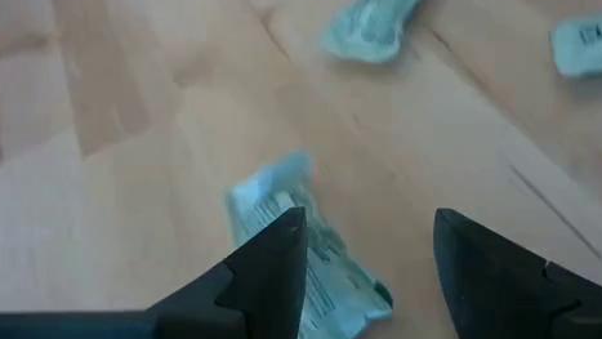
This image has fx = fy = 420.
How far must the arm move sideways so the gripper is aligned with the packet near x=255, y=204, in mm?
Left by 33 millimeters.

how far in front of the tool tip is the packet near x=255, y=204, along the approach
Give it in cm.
1.5 centimeters.

